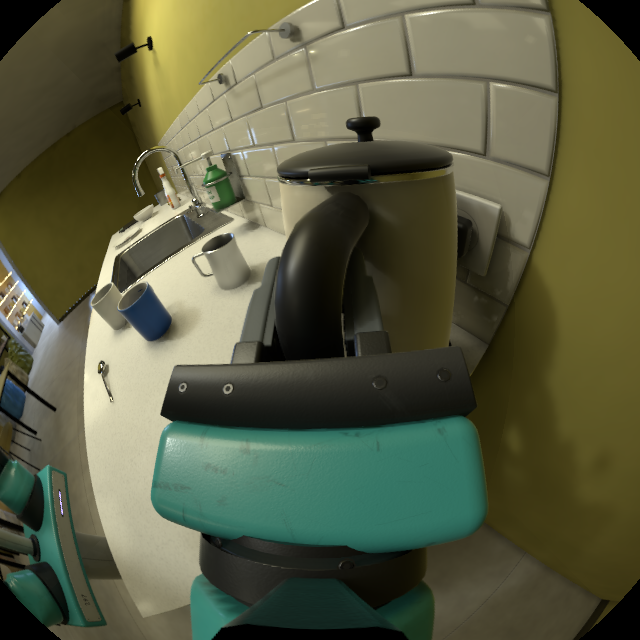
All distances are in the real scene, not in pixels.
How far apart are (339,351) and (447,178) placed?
11.2cm

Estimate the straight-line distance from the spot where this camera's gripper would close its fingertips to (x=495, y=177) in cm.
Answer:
19.8

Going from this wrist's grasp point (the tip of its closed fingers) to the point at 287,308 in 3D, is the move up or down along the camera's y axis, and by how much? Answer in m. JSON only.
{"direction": "down", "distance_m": 0.018}

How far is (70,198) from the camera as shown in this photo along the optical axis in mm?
2064

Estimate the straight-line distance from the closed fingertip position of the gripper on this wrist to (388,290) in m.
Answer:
0.040

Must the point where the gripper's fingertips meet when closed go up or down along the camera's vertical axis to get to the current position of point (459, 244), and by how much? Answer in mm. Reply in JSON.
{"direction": "up", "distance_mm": 51}

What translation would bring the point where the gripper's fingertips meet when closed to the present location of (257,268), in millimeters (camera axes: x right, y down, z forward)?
(-132, -88, 377)

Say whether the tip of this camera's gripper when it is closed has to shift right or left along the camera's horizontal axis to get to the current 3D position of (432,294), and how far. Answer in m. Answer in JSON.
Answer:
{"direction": "right", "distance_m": 0.071}

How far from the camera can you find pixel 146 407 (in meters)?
0.315

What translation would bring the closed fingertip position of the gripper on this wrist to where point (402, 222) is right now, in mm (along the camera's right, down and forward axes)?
(42, -28, -17)

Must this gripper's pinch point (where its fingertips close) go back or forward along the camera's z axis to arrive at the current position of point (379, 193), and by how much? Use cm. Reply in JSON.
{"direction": "back", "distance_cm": 2.5}

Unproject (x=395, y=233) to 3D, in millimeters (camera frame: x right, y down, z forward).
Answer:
(38, -44, 116)

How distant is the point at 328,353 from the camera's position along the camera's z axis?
85 mm

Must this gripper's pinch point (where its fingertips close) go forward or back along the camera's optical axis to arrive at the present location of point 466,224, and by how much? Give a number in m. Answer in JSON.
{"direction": "forward", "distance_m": 0.062}

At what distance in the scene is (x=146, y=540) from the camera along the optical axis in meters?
0.171

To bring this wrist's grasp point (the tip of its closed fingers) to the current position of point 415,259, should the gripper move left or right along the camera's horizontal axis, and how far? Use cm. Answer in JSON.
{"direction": "right", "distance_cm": 5.3}

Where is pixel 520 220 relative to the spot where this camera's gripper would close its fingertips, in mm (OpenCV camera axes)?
(188, -72, 36)

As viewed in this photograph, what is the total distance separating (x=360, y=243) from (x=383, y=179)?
3.5 cm

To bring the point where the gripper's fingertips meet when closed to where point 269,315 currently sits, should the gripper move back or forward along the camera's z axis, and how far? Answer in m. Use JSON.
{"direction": "back", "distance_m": 0.036}

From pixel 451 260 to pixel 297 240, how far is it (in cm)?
11.4
